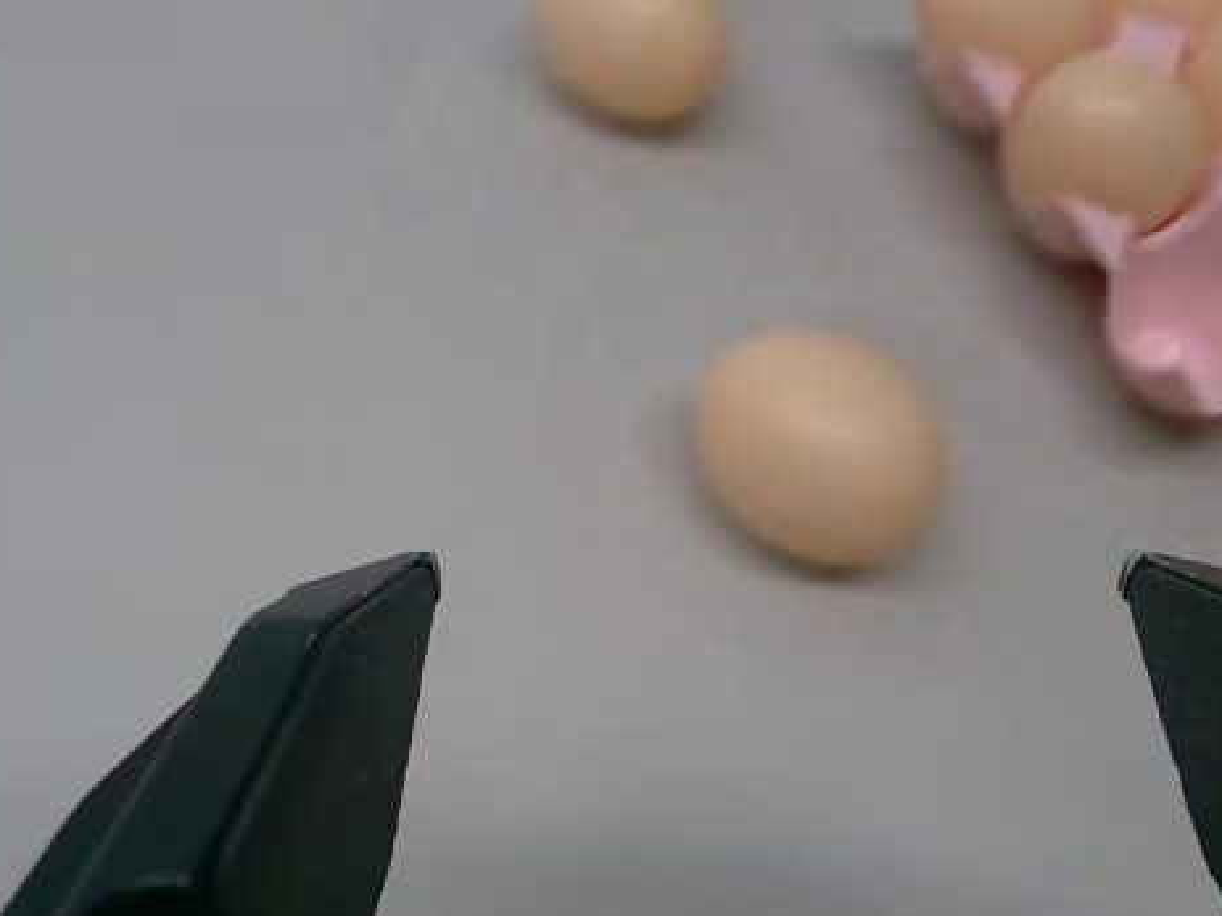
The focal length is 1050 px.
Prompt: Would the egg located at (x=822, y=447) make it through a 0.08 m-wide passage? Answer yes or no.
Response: Yes

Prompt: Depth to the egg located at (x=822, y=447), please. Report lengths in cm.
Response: 16.9 cm

